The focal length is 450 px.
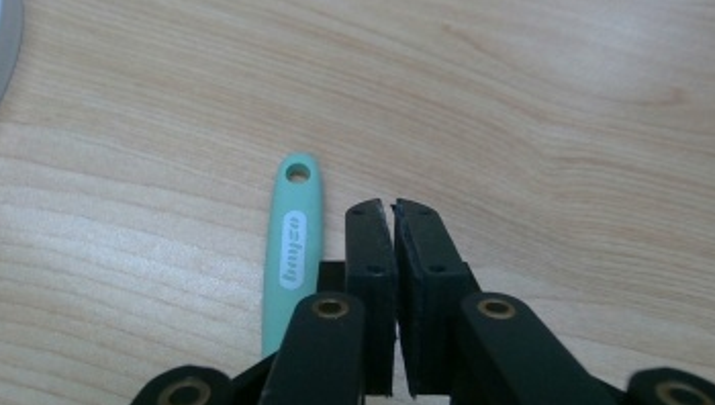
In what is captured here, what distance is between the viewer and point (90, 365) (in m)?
0.12

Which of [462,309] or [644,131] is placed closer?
[462,309]

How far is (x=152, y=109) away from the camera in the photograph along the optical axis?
0.16m

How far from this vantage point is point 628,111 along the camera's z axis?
0.565 ft

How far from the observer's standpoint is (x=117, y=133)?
0.15 meters

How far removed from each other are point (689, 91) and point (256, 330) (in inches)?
7.41

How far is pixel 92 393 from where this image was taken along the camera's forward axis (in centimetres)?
12.1

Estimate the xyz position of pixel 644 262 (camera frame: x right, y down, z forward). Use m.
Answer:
(0.095, 0.020, 0.147)

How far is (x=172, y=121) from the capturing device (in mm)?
157

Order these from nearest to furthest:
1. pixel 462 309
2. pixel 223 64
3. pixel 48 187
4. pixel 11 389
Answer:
pixel 462 309 < pixel 11 389 < pixel 48 187 < pixel 223 64

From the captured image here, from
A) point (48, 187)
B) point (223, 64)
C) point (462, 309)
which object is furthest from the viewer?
point (223, 64)

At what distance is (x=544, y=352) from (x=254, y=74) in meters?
0.14

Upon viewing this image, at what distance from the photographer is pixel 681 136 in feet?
0.56

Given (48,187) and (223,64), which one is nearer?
(48,187)

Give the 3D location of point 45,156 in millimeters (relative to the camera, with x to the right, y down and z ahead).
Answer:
(-106, -16, 149)

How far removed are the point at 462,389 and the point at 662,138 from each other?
0.15m

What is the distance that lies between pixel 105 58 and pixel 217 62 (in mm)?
42

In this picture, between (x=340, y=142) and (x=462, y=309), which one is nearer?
(x=462, y=309)

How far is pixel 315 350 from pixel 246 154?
106mm

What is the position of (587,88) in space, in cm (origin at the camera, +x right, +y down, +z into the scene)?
(9.0, -4.5, 17.6)

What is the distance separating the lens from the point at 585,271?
14.5 centimetres

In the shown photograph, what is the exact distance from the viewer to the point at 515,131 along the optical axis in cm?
16.5

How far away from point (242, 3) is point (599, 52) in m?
0.15
